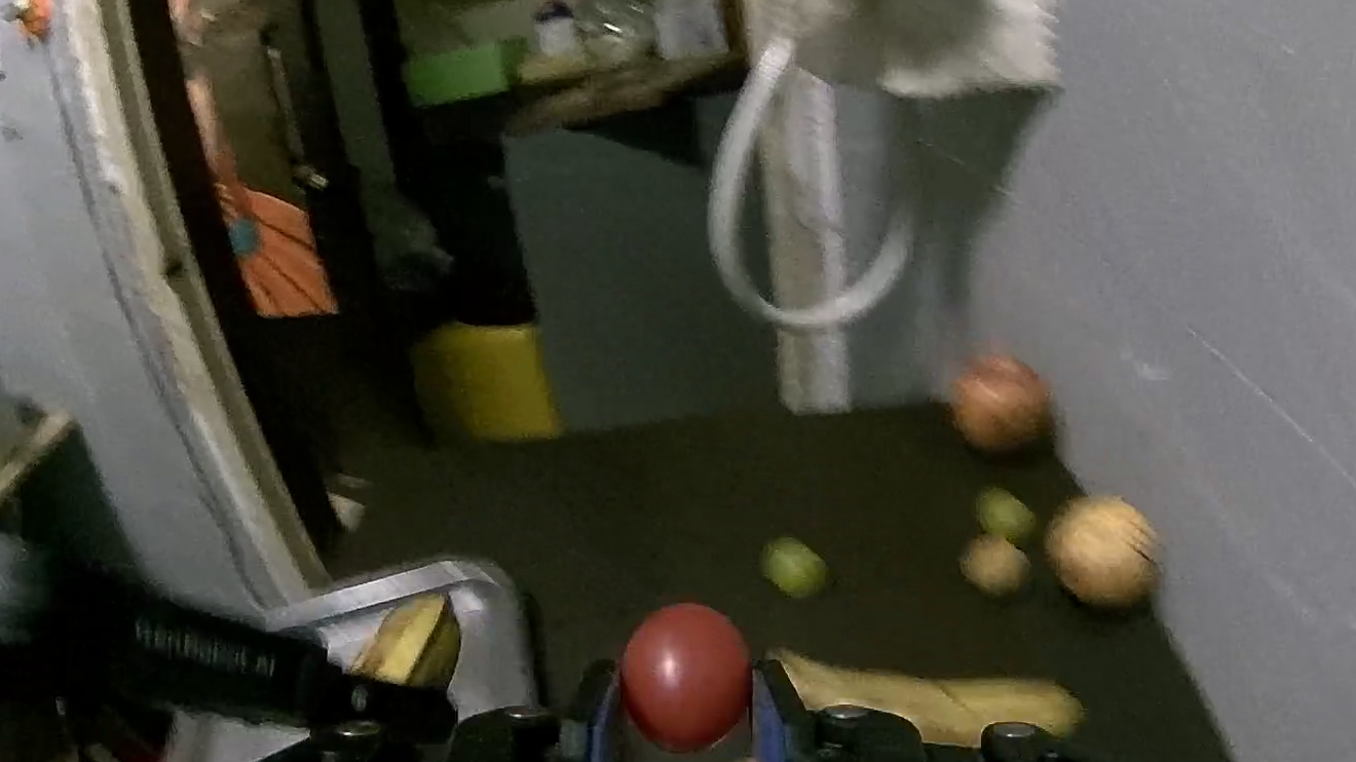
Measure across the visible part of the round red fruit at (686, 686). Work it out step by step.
Physical size ~ 2.9 cm
Opposite edges: (680, 603), (692, 751)
Size in pixels = sqrt((692 - 680)**2 + (751 - 603)**2) = 148 px
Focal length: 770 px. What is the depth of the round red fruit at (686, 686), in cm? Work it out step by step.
Depth = focal length * physical size / size in pixels = 770 * 2.9 / 148 = 15.1 cm
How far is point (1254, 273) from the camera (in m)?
0.240
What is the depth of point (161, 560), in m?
0.957
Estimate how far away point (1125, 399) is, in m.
0.374
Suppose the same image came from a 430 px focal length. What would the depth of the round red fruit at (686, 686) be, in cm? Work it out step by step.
Depth = focal length * physical size / size in pixels = 430 * 2.9 / 148 = 8.4 cm
